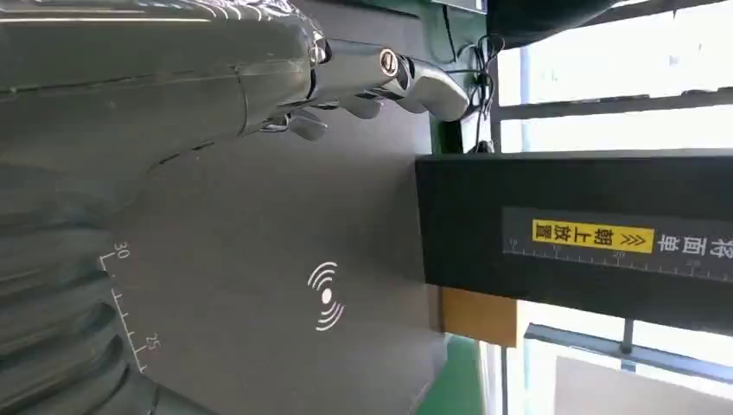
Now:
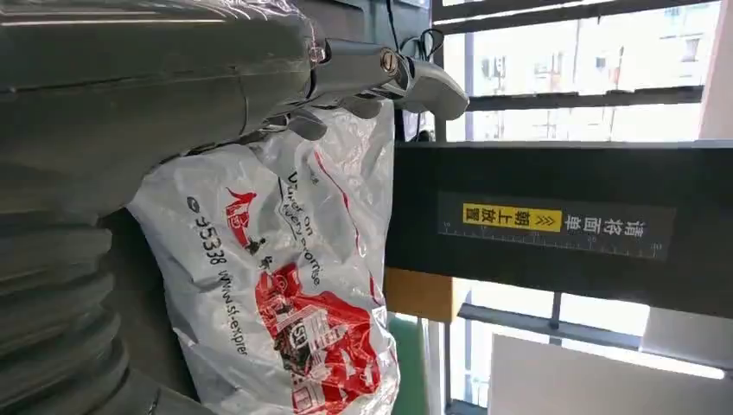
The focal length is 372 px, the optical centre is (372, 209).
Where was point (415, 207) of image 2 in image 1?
[477, 224]
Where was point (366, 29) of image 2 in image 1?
[421, 38]
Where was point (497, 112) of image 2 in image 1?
[555, 119]
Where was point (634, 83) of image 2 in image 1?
[717, 82]
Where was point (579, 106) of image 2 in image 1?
[649, 110]
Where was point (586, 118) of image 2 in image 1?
[657, 123]
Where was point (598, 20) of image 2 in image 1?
[673, 14]
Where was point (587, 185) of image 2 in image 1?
[686, 199]
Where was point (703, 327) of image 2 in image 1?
out of view
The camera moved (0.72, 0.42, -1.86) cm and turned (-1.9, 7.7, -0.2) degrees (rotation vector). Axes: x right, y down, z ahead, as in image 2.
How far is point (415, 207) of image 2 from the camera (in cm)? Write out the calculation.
In image 1: (477, 224)
Lens distortion: small
Corrected for the turn = (477, 224) rotated by (1.9, -7.7, 0.2) degrees = (425, 212)
Parallax in x = 425 - 415 = 10 px
Pixels from centre = 425 - 372 = 53 px
Depth = (focal length × move right - pixels from centre × move ahead) / parallax = (372 × 0.72 - 53 × (-1.86)) / 10 = (267.84 - (-98.58)) / 10 = 366.42 / 10 = 36.6 cm
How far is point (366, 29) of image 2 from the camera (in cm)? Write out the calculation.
In image 1: (421, 38)
Lens distortion: small
Corrected for the turn = (421, 38) rotated by (1.9, -7.7, 0.2) degrees = (372, 24)
Parallax in x = 372 - 366 = 6 px, too small to triangulate
Depth by eye ≈ 38.3 cm
